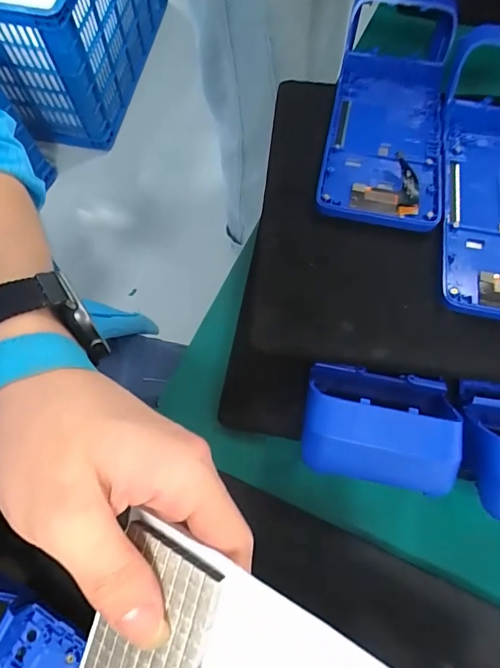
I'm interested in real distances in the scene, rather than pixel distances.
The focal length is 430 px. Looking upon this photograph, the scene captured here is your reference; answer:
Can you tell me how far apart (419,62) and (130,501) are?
1.239ft

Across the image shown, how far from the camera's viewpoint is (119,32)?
1.221 metres

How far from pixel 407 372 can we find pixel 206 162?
108.8 cm

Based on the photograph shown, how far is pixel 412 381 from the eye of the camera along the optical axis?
258mm

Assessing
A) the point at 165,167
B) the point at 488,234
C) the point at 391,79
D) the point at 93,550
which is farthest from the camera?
the point at 165,167

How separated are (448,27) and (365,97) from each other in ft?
0.285

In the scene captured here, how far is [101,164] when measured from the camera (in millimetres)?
1389

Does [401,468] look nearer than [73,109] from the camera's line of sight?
Yes

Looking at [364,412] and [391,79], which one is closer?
[364,412]

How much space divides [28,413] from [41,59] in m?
1.164

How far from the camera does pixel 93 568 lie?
15.8 centimetres

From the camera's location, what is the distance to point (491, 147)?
0.311 m

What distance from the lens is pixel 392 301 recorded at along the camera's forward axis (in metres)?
0.263

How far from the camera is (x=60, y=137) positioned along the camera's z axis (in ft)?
4.235

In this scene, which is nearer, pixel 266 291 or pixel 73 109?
pixel 266 291

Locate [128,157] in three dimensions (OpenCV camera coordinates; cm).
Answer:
(-39.0, -56.3, 137.6)

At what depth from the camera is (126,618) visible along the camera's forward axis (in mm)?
163

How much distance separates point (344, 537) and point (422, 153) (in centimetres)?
25.9

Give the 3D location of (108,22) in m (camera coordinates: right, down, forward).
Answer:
(-0.385, -0.845, 1.161)

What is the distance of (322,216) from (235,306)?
8.2 centimetres

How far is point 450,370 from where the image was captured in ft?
0.817

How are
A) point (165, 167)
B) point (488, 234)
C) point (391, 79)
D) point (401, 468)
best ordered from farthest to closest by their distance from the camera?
point (165, 167) > point (391, 79) > point (488, 234) > point (401, 468)

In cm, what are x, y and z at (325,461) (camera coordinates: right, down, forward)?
(3.9, 6.6, 22.7)
